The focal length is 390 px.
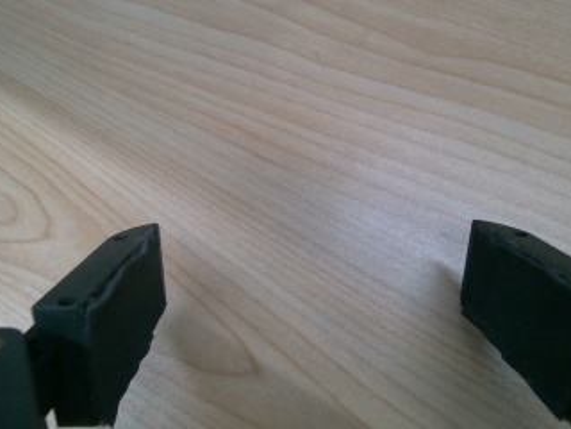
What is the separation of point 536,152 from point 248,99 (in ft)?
0.311

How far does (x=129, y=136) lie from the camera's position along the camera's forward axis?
133 mm

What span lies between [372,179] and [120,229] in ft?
0.260

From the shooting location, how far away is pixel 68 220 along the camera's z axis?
0.396 feet

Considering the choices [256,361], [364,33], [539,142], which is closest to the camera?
[256,361]

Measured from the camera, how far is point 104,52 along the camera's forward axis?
15.2 cm

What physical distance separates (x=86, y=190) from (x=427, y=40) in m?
0.132

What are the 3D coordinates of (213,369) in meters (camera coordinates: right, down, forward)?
(-0.019, 0.040, 0.100)

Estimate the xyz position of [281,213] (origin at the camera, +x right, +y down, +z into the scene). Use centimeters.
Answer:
(-0.1, 0.0, 11.8)

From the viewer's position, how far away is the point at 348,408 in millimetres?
95

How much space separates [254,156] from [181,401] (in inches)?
2.92

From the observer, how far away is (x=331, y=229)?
0.115 meters

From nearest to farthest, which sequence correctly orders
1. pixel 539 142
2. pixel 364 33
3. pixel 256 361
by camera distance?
pixel 256 361 < pixel 539 142 < pixel 364 33

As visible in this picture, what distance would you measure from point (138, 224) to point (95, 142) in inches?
1.48

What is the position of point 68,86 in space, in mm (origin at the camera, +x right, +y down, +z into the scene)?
(-82, -49, 145)

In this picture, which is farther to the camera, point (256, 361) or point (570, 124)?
point (570, 124)

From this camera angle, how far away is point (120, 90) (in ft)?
0.468

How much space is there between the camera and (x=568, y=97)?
12.9 centimetres

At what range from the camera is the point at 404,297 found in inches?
4.14

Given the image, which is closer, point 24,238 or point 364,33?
point 24,238

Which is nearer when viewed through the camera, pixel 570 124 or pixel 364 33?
pixel 570 124

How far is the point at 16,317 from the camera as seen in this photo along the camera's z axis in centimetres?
10.8

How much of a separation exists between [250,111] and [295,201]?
0.038m
